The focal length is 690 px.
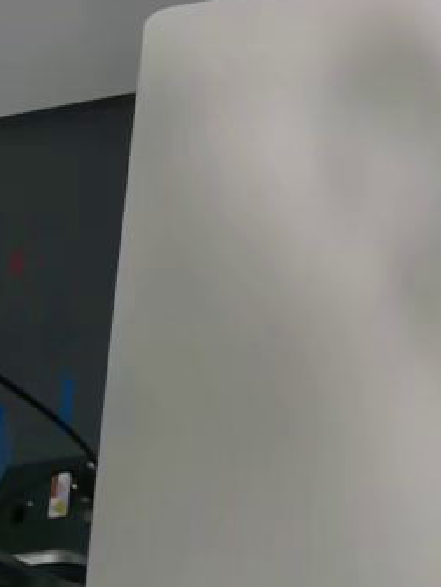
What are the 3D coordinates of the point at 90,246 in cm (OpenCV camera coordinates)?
(-31.8, -12.0, 171.6)

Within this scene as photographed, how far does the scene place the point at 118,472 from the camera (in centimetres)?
55.1

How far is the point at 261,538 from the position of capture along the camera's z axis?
1.662 feet

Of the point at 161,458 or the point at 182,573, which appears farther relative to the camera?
the point at 161,458

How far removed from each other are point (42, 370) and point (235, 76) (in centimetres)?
88.2

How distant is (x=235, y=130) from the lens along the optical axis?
786 millimetres

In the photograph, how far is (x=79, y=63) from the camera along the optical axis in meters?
1.925

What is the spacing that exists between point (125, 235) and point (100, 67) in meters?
1.392

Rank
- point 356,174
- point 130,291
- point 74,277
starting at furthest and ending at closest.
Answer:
point 74,277 → point 356,174 → point 130,291

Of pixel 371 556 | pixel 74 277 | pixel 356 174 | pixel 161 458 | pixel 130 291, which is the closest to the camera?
pixel 371 556

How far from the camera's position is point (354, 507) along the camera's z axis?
0.510 meters

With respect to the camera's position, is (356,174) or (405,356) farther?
(356,174)

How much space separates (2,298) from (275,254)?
3.742ft

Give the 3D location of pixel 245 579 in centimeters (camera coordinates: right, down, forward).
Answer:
(1.8, 19.4, 49.2)

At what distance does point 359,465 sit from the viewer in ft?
1.729

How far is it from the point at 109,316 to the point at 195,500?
1.069 m

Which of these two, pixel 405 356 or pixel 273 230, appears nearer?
pixel 405 356

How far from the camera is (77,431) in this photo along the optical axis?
140.6 centimetres

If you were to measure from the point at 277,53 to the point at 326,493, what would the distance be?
0.578 meters

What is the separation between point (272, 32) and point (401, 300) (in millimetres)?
474

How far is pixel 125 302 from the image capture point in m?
0.650

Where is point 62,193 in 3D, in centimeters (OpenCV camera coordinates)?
(-42.0, -26.9, 184.9)

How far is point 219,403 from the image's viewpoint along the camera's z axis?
57.6 centimetres
